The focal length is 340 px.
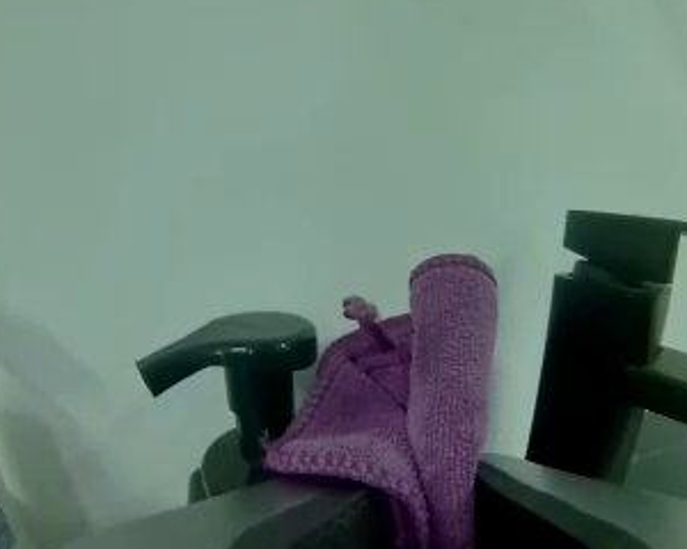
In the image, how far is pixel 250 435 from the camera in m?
0.115

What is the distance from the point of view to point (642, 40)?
18.4cm

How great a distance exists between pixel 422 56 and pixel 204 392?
0.564ft

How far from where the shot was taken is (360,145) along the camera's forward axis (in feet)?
0.457

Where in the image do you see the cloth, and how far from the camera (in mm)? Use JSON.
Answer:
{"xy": [445, 449], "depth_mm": 81}

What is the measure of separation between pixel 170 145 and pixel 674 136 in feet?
1.237

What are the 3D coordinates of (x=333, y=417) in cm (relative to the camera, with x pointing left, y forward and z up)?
(0.4, 9.9, -4.2)

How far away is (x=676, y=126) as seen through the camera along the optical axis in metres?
0.214

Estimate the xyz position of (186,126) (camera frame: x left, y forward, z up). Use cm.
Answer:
(5.8, 11.9, 5.3)

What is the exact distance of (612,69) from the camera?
0.582ft

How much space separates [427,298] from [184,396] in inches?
4.16

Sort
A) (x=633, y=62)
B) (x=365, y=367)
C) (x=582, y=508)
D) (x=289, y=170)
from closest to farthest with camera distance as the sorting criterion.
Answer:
(x=582, y=508) → (x=365, y=367) → (x=289, y=170) → (x=633, y=62)

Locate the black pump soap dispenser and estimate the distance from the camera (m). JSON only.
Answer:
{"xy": [230, 362], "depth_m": 0.110}

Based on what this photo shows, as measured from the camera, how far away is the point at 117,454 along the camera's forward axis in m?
0.130

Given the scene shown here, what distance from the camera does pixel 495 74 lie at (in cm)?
15.1

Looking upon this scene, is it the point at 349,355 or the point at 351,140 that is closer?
the point at 349,355

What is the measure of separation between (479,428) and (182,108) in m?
0.144

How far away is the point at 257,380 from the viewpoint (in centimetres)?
11.3

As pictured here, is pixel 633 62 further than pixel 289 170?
Yes
